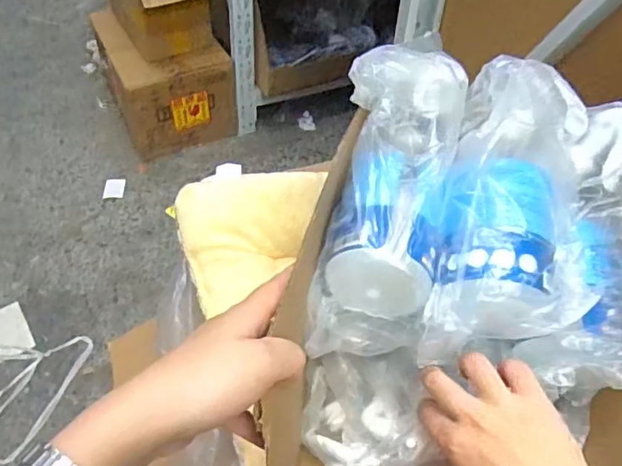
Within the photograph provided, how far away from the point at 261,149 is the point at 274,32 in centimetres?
30.1

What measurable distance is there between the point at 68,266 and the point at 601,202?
1.053 metres

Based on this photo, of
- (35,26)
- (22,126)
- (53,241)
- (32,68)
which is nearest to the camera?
(53,241)

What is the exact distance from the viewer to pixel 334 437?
0.478 metres

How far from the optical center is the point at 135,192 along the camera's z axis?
1.351 m

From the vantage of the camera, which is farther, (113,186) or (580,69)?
(113,186)

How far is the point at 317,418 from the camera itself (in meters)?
0.457

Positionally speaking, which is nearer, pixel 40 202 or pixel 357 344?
pixel 357 344

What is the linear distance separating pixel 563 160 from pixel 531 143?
3.1cm

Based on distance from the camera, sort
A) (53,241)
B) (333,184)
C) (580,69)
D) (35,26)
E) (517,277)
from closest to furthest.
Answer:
1. (517,277)
2. (333,184)
3. (580,69)
4. (53,241)
5. (35,26)

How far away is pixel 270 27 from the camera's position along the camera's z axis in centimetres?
146.4

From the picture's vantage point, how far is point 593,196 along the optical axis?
1.416 feet

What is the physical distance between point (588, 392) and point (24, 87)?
5.591ft

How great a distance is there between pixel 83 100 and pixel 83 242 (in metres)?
0.582

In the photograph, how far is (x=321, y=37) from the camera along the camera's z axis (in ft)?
4.887

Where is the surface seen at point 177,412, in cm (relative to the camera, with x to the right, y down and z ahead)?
(-5.9, 7.9, 23.8)

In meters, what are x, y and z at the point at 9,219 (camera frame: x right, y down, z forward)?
(-0.720, -0.034, 1.270)

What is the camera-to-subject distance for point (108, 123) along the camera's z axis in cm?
153.0

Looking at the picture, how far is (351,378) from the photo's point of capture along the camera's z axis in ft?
1.478

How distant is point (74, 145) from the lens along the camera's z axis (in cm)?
146.6

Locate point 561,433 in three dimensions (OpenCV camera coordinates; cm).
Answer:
(15.5, 12.5, 35.6)

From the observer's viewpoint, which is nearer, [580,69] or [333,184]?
[333,184]

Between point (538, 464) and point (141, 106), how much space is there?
4.089 feet
